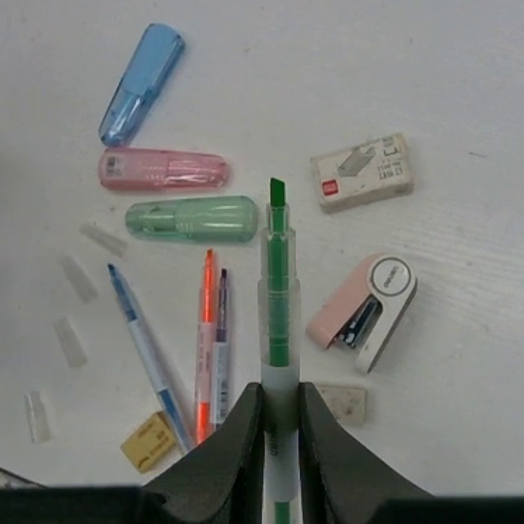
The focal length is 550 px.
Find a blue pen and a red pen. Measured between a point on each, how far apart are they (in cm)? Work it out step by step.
Blue pen: at (159, 51), depth ~ 35.0 cm
Red pen: at (209, 283), depth ~ 33.7 cm
Offset in the image plane ~ 15.4 cm
Depth offset = 35.0 - 33.7 = 1.3 cm
Distance = sqrt(offset in the image plane**2 + depth offset**2) = sqrt(15.4**2 + 1.3**2) = 15.5 cm
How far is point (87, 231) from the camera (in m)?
0.365
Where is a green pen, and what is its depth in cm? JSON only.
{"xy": [278, 289], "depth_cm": 13.0}
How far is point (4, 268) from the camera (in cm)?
37.8
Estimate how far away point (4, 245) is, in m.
0.379
